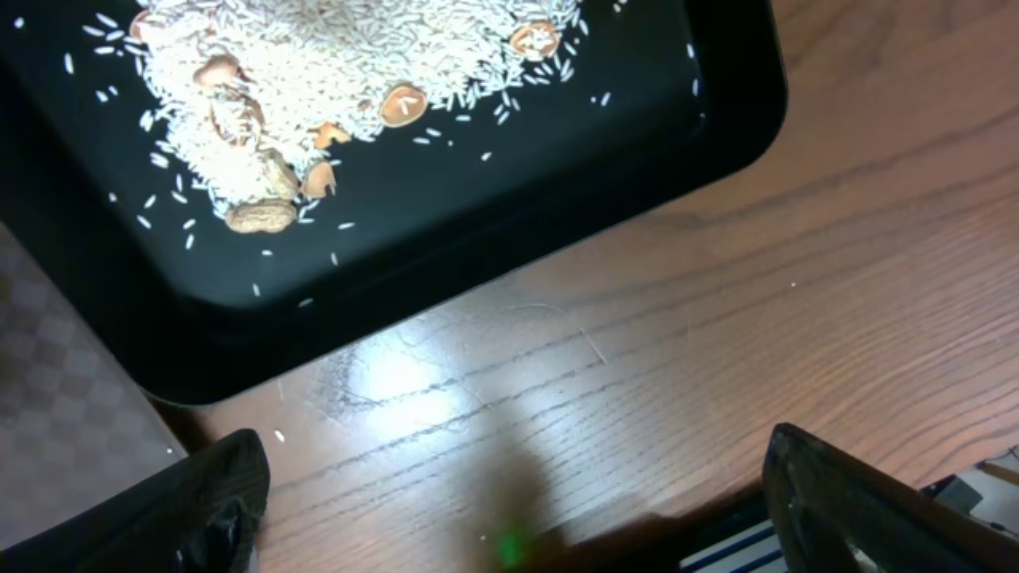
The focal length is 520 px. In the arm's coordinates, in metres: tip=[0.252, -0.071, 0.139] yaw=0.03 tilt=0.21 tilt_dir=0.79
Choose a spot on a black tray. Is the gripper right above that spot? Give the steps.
Black tray: at (457, 215)
Where the gripper would land: (462, 289)
Error right in the picture ≈ 0.001 m
Error up in the picture ≈ 0.024 m
Picture right, in the arm's axes = (cos(yaw), sin(yaw)) = (cos(0.03), sin(0.03)) = (1.000, 0.030)
Picture up, in the arm's axes = (-sin(yaw), cos(yaw)) = (-0.030, 1.000)
Move = error right × picture right + error up × picture up = 0.001 × (1.000, 0.030) + 0.024 × (-0.030, 1.000) = (0.000, 0.024) m
Target = tip + move = (0.252, -0.071) + (0.000, 0.024) = (0.252, -0.047) m
Distance to move = √(0.000² + 0.024²) = 0.024 m
Lined up (within 0.02 m)? 0.024 ≥ 0.02, so no
